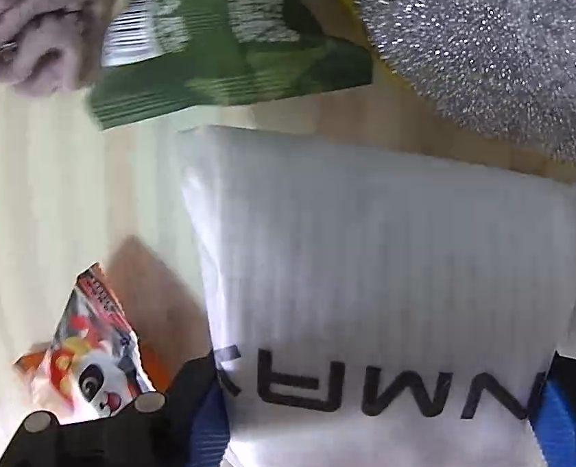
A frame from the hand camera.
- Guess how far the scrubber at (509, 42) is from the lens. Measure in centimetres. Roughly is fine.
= 8
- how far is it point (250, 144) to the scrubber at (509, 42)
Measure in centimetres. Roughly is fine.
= 7
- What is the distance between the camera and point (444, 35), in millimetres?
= 87
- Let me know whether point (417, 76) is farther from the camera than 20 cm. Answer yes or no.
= no
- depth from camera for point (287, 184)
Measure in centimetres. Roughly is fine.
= 8
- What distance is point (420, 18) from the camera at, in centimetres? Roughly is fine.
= 9
